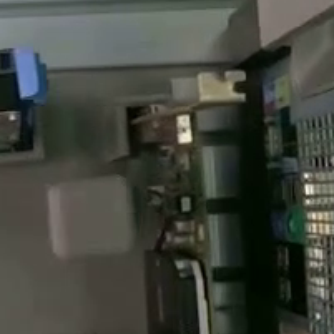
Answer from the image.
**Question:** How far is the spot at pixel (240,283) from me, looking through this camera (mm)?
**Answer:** about 388 mm

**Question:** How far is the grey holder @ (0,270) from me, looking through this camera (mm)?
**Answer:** about 354 mm

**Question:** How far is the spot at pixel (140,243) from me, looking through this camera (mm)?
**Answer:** about 372 mm

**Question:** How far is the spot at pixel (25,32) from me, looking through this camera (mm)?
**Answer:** about 372 mm

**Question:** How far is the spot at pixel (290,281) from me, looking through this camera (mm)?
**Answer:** about 362 mm

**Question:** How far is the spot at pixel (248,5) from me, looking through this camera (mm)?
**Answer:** about 359 mm

